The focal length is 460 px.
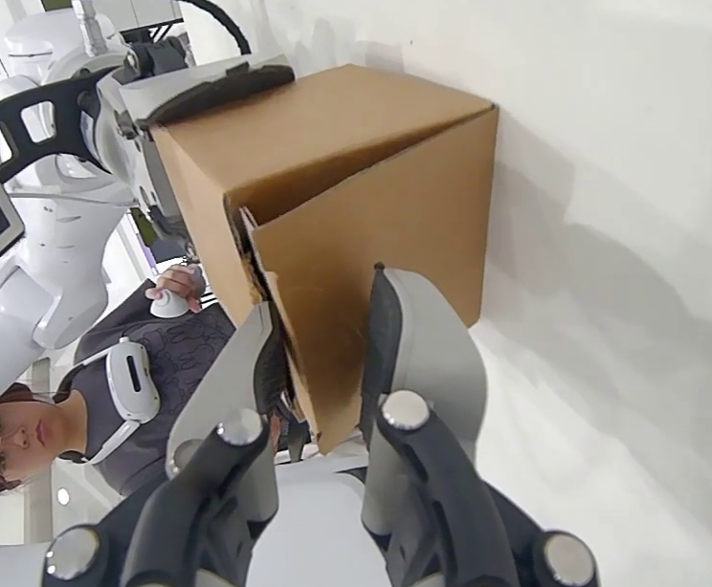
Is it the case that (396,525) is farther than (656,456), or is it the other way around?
(656,456)

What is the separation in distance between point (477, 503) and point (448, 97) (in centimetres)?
10.9

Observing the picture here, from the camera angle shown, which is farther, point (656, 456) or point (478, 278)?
point (478, 278)

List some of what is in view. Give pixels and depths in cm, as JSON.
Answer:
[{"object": "carton", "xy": [353, 174], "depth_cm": 11.5}]

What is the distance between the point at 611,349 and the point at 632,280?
2.2cm

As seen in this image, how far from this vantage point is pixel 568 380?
0.14 metres

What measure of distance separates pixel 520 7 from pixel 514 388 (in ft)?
0.40

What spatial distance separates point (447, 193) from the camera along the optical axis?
128 millimetres

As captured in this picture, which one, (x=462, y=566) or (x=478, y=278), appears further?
(x=478, y=278)

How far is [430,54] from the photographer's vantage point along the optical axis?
0.14 metres

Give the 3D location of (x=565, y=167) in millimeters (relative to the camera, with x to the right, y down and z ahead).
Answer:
(49, -30, 108)

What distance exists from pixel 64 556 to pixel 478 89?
0.456 ft

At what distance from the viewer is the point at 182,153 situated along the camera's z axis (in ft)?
0.42

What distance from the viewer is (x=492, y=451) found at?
20.6 cm

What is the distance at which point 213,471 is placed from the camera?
77 mm

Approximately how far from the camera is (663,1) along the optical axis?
0.07 meters

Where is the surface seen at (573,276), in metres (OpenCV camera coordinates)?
(0.056, -0.005, 0.118)

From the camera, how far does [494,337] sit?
16.7cm
